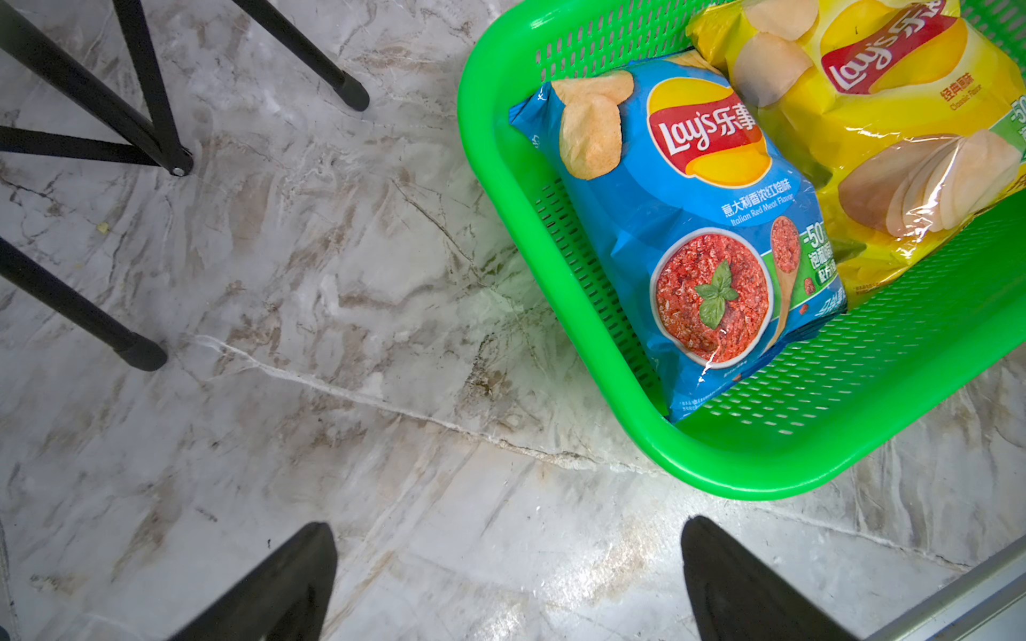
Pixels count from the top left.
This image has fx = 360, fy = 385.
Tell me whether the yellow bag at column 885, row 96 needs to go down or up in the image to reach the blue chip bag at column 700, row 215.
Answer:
Down
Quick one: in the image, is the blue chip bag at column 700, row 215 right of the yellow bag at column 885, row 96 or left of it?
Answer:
Left
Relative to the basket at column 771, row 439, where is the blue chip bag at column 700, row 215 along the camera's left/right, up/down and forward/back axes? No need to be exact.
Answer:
Left: 3 cm / up: 11 cm / forward: 2 cm
